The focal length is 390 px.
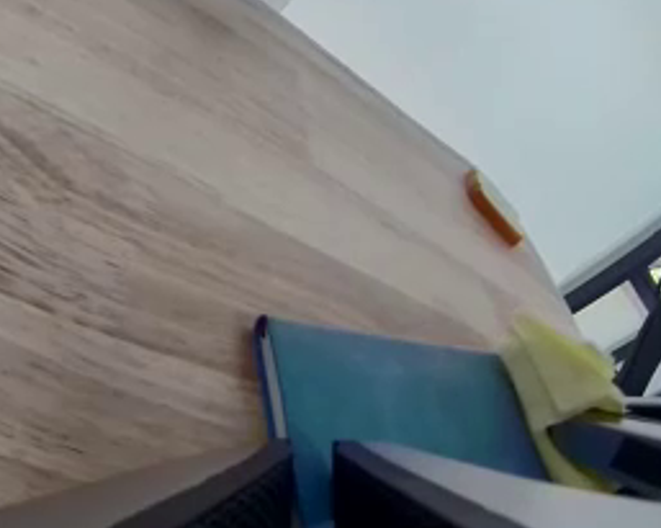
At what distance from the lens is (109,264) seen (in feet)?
0.363

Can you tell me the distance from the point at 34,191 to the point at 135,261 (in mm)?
41

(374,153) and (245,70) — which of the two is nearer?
(245,70)

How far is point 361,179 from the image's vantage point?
0.281 meters

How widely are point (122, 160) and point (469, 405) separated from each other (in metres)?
0.185

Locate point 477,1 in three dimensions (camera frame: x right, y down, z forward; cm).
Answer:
(34.6, -60.3, 76.5)

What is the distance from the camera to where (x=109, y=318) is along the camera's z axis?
0.101 meters

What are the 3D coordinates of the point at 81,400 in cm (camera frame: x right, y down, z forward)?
(-6.2, 3.5, 8.4)

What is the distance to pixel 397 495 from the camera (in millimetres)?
80

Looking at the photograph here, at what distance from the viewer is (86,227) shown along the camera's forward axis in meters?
0.112

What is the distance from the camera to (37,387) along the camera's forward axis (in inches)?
3.06

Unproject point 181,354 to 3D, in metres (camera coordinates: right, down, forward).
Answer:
(-0.045, 0.028, 0.111)

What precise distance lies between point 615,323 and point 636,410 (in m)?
1.883

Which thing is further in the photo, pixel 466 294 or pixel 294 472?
pixel 466 294

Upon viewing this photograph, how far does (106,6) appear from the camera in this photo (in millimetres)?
196

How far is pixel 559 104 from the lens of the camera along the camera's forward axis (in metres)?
0.961

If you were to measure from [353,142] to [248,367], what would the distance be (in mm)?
243

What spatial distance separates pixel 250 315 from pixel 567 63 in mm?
1131

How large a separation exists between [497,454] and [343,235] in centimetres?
13.6

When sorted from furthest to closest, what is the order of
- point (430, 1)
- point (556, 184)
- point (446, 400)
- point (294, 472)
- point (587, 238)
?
point (587, 238)
point (556, 184)
point (430, 1)
point (446, 400)
point (294, 472)

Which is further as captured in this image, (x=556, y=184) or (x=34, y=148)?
(x=556, y=184)

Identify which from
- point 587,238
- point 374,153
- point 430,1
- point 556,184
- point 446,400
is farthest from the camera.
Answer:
point 587,238

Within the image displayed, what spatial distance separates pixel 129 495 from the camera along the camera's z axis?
2.70 inches
